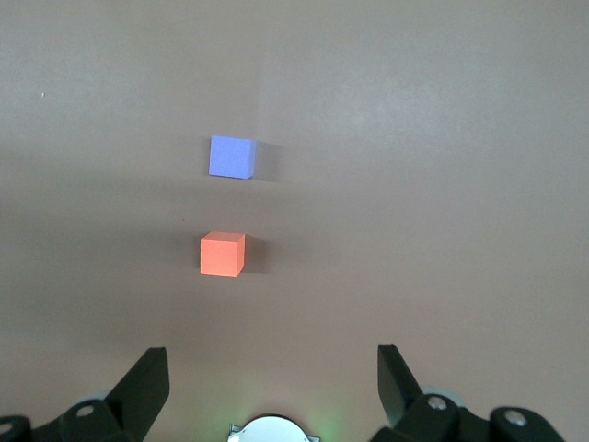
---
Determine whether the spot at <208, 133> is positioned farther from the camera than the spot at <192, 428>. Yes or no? No
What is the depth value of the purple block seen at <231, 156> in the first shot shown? 0.551 m
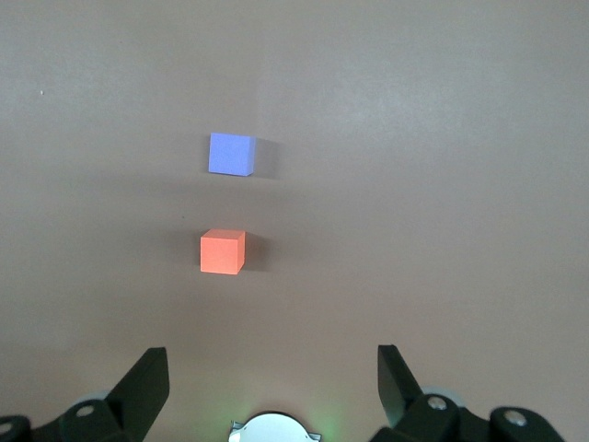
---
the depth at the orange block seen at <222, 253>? 0.589 m
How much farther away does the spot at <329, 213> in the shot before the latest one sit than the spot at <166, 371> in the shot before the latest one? 0.471 m
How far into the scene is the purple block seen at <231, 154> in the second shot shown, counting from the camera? 0.550 m
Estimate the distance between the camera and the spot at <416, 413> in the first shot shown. 0.101 m
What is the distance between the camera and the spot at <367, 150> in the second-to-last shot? 0.591 m
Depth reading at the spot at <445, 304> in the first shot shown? 0.640 m
